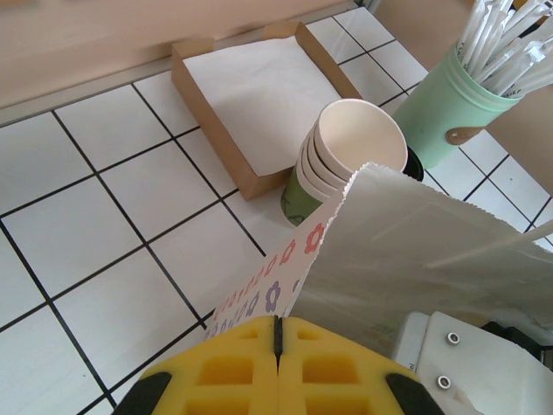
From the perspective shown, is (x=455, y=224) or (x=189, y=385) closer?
(x=189, y=385)

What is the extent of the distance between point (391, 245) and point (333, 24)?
0.58 metres

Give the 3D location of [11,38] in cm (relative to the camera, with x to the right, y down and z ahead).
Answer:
(-26.8, -17.1, 34.5)

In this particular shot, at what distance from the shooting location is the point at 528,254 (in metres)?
0.16

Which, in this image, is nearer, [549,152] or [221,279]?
[221,279]

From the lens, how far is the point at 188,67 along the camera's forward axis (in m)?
0.44

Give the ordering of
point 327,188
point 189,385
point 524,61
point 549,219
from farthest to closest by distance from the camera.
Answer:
1. point 549,219
2. point 524,61
3. point 327,188
4. point 189,385

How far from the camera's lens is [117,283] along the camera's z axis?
1.115 ft

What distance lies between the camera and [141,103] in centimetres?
43.7

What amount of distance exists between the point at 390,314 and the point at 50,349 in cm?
29.0

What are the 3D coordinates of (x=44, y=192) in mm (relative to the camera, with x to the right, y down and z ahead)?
(-243, -16, 356)

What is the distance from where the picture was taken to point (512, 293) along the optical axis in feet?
0.60

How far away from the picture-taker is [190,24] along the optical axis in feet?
1.58

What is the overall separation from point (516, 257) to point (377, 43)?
1.937 ft

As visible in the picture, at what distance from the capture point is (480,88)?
0.40 metres

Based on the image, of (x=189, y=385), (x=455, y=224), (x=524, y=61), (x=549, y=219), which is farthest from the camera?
(x=549, y=219)

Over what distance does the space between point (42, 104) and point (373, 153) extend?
1.247ft

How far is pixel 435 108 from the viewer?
45.1 cm

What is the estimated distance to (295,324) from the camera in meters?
0.09

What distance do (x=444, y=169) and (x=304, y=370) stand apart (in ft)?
1.82

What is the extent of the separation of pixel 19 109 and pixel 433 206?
44.7cm

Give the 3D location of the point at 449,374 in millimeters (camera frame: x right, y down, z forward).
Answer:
(71, 69, 141)

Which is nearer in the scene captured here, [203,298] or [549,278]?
[549,278]
